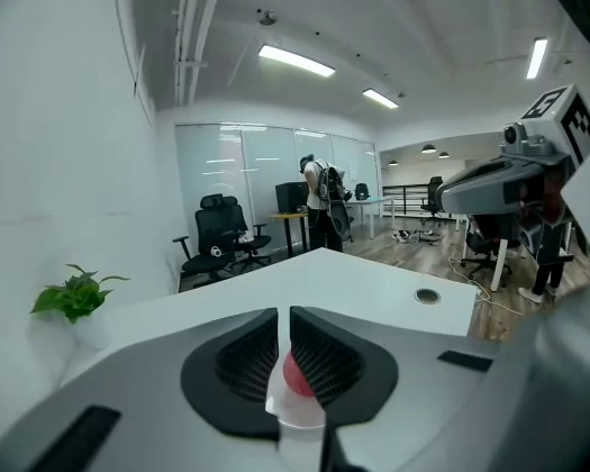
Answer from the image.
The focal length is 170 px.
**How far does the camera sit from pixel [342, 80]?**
2.758 meters

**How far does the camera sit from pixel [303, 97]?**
3.005 meters

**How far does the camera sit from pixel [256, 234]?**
2.923 meters

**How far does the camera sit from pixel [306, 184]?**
2.585 meters

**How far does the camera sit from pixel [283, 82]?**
2.586 meters

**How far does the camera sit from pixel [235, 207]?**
2.552 meters

